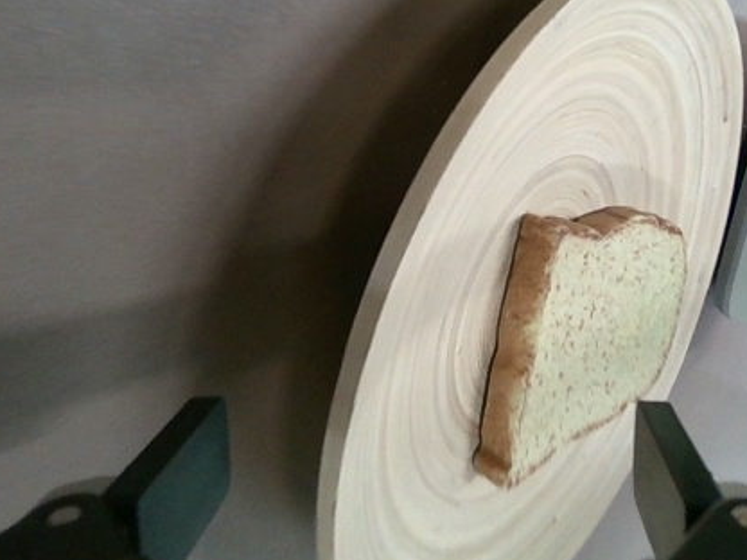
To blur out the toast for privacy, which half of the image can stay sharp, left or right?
Left.
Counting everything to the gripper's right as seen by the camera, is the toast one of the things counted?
Yes.
